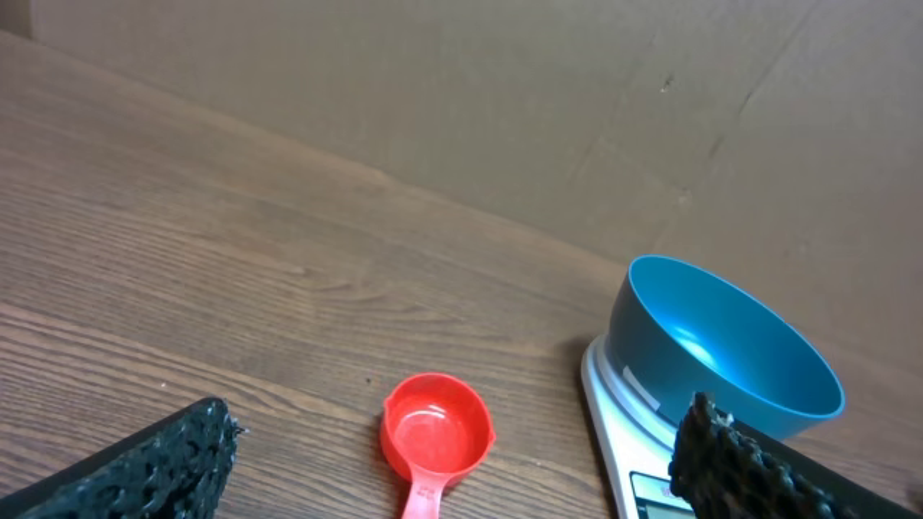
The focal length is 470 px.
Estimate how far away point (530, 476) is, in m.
0.30
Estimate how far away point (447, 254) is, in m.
0.49
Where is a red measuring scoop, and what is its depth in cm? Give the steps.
Location: (437, 430)
Opposite edges: (387, 458), (492, 426)
Span in the image = √((492 − 387)² + (458 − 426)²) = 110 px
Physical span ≈ 6.4 cm
Depth = focal length × physical span ÷ span in the image = 470 × 6.4 ÷ 110 = 27.3 cm
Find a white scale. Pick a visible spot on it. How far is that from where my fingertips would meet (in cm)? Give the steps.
Where the fingertips would meet: at (458, 426), depth ≈ 9.5 cm
White scale: at (636, 433), depth ≈ 33.4 cm
Ahead = object depth − fingertip depth = 33.4 − 9.5 = 23.9 cm
Right of the fingertips ≈ 12.5 cm
Down from the fingertips ≈ 9.0 cm
Total distance = √(ahead² + right² + down²) = √(23.9² + 12.5² + 9.0²) = 28.4 cm
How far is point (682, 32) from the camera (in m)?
0.52
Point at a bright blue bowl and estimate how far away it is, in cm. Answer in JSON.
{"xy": [700, 339], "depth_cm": 42.5}
